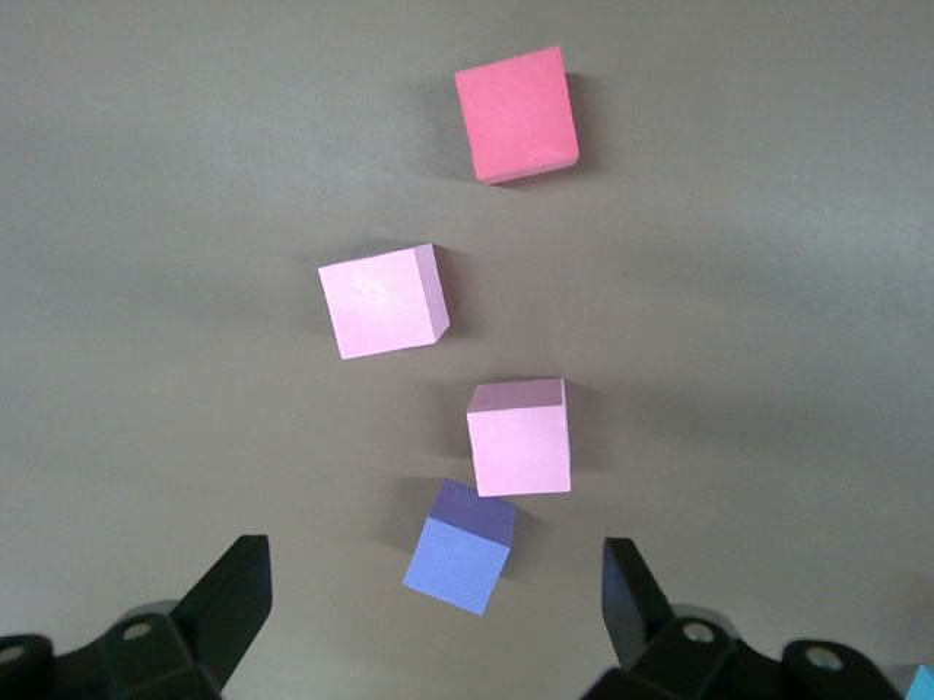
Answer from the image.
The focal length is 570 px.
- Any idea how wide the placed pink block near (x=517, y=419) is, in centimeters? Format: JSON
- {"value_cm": 6.1}
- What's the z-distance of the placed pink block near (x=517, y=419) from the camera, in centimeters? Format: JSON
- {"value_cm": 36.0}
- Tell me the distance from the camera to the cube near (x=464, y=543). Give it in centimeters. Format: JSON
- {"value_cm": 38.7}
